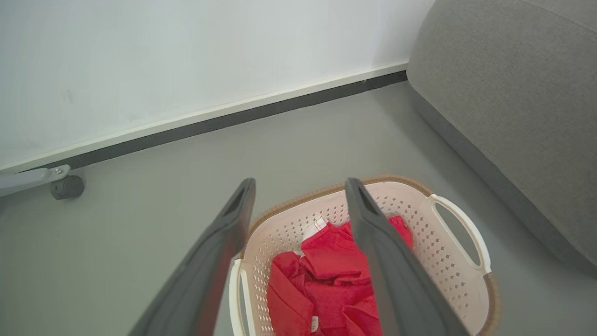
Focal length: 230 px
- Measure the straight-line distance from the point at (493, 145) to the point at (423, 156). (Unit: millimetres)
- 169 millimeters.
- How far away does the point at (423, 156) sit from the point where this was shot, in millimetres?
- 559 millimeters.
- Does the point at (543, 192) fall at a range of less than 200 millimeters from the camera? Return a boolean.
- False
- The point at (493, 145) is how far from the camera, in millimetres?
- 395 millimeters.
